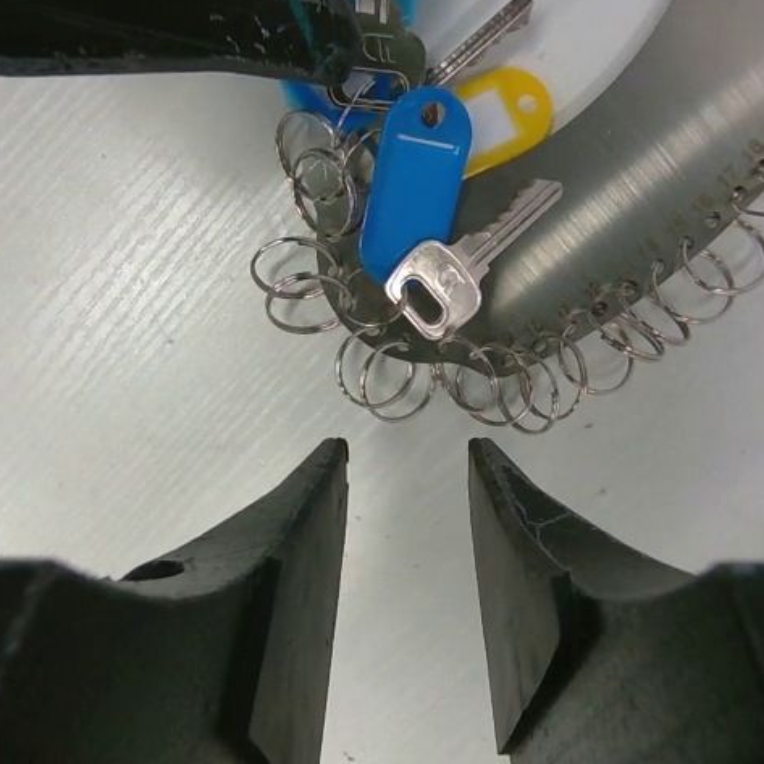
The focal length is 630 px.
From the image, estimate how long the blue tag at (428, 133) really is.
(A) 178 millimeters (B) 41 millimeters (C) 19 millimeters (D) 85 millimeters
B
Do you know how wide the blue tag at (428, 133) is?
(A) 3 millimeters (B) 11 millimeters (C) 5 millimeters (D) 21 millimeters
D
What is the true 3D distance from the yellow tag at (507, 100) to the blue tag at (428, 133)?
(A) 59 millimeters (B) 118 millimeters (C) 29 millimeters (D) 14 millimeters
C
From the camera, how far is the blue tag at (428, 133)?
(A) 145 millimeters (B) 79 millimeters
A
